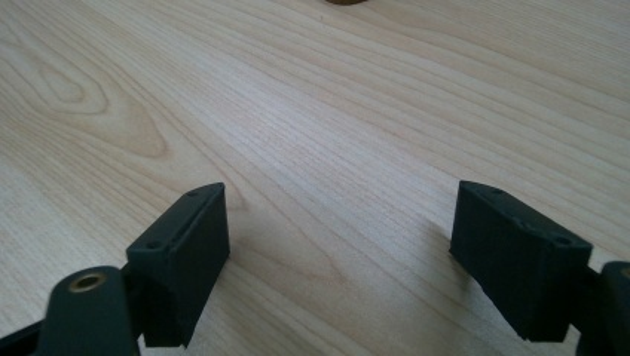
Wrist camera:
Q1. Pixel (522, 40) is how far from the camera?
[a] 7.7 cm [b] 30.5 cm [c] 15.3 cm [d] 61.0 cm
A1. c

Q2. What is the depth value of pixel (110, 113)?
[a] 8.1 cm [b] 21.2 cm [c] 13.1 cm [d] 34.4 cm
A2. c

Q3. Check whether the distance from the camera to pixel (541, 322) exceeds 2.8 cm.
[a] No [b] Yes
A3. b

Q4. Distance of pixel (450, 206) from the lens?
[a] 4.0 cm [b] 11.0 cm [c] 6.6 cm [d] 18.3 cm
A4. b

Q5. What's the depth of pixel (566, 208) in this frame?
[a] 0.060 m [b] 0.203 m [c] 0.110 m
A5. c

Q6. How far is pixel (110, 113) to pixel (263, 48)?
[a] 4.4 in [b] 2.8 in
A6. b

